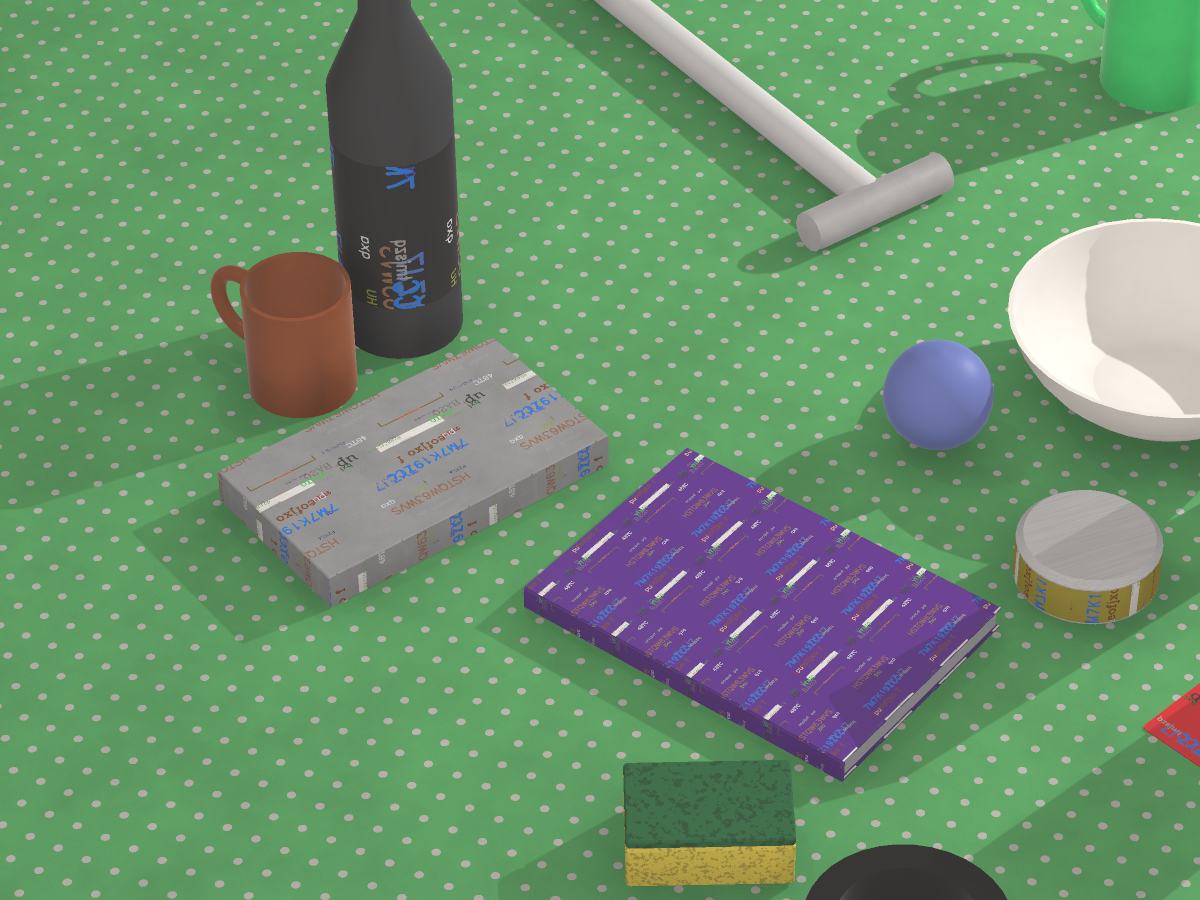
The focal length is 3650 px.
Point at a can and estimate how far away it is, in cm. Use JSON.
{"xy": [1087, 557], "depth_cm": 209.5}
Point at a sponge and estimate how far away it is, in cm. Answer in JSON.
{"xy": [709, 823], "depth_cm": 194.1}
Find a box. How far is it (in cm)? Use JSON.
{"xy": [412, 470], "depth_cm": 217.4}
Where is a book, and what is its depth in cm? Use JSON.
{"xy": [763, 612], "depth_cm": 209.3}
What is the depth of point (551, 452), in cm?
218.5
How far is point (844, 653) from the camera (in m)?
2.07
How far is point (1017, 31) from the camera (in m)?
2.55
